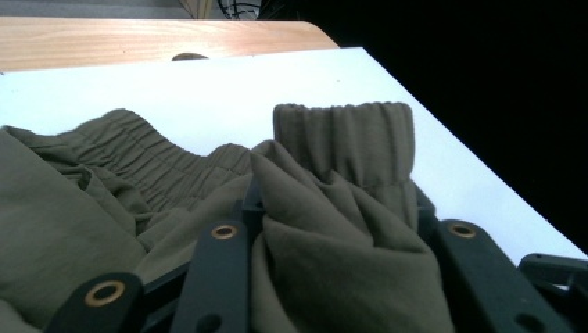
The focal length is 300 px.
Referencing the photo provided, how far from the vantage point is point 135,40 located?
29.4 cm

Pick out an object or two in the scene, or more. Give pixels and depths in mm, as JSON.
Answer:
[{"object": "ribbed cuff", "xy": [343, 142], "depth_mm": 94}]

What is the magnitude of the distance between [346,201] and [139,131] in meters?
0.146

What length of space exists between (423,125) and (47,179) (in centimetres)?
37.3

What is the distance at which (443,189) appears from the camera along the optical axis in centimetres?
30.7

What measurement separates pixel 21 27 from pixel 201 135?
0.183 metres

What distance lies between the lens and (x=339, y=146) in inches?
3.71

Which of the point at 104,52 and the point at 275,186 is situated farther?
the point at 104,52

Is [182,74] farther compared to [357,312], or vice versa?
[182,74]

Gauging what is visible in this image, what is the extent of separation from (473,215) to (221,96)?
0.269m

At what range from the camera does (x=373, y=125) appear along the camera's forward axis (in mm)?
95

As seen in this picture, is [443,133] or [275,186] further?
[443,133]

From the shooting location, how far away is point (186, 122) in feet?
0.752

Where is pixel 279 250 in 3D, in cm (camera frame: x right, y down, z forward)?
(-0.4, 2.1, 7.5)

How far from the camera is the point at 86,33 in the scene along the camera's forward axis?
274mm

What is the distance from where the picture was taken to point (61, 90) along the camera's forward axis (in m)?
0.203

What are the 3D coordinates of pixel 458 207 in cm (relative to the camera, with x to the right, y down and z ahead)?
(16.3, 4.1, 29.8)

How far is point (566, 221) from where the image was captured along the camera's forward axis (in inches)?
33.46
